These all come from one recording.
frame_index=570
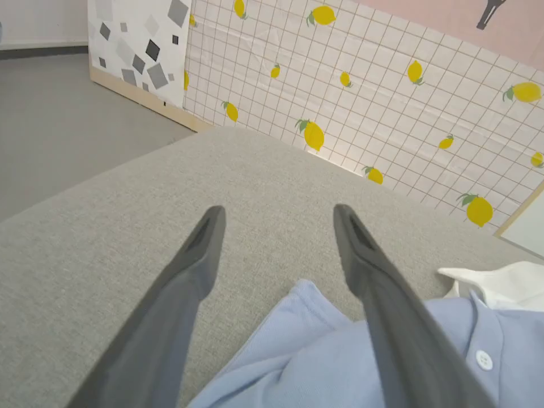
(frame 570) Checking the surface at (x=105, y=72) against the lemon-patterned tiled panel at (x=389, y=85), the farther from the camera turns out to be the surface at (x=105, y=72).
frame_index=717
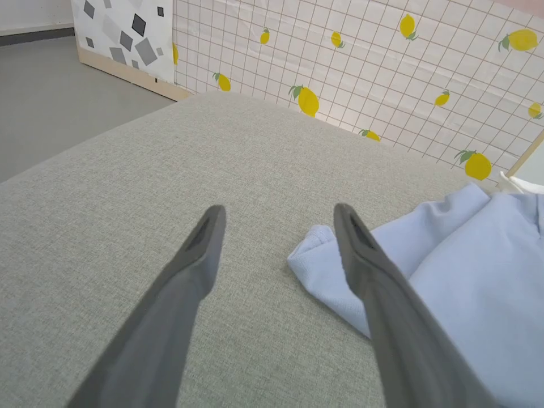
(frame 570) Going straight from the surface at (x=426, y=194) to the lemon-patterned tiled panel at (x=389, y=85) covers 14.8 inches.
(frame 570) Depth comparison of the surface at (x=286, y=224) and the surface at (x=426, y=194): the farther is the surface at (x=426, y=194).
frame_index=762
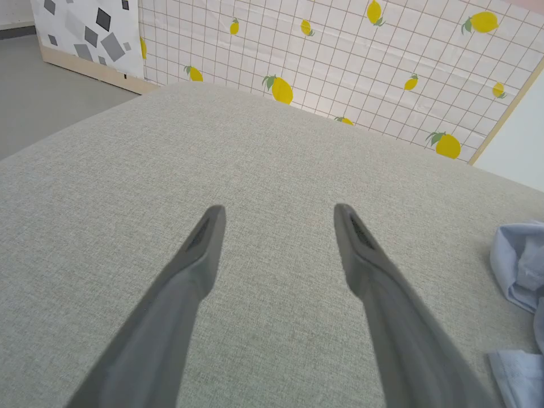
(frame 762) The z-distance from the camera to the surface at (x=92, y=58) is 42.9 inches.
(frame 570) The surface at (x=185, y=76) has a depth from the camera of 41.7 inches.
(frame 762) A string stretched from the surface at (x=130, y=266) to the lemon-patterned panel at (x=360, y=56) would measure 34.3 inches.
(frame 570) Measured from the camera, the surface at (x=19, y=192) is 28.0 inches away.
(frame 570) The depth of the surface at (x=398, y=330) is 2.4 inches.
